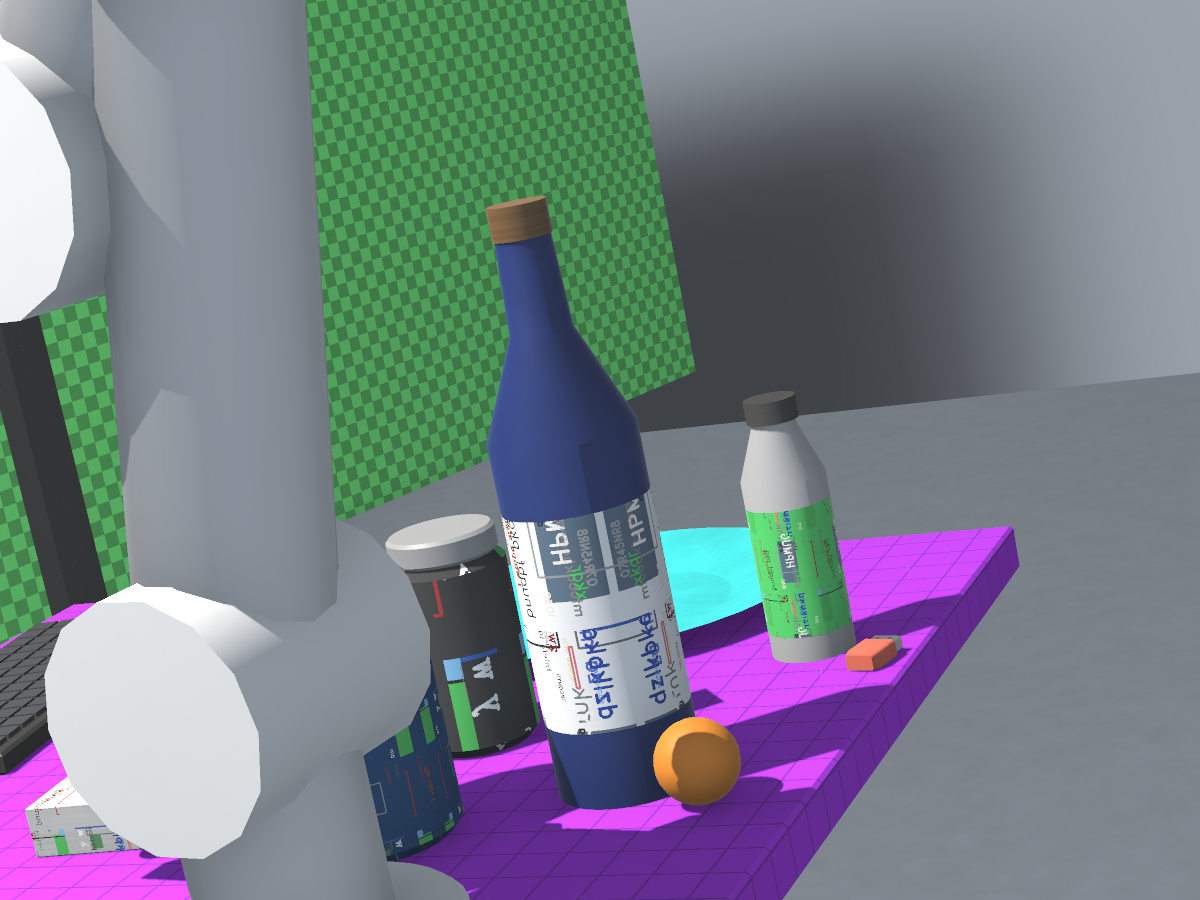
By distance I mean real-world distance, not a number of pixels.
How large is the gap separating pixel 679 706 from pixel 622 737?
35 mm

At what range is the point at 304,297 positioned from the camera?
2.970ft

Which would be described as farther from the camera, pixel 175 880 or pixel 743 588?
pixel 743 588

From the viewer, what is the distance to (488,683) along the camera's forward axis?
1.27 meters

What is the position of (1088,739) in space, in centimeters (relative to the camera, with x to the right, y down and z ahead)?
(72.6, 43.0, 347.8)

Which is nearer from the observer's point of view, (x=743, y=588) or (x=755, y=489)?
(x=755, y=489)

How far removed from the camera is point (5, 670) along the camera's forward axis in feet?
5.26

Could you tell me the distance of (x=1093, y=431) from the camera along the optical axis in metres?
5.37

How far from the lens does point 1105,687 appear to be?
12.085 feet

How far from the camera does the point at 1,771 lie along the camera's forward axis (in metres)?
1.42

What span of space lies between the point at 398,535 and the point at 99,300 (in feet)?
14.07

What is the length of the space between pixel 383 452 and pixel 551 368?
16.450 ft

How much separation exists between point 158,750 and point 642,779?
308mm

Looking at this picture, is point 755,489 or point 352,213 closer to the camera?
point 755,489

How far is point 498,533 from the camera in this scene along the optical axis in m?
5.53

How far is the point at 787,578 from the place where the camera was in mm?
1322

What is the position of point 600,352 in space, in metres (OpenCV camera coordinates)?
(0.001, -0.283, 6.786)

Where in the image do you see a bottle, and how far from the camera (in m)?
(580, 535), 1.132 m
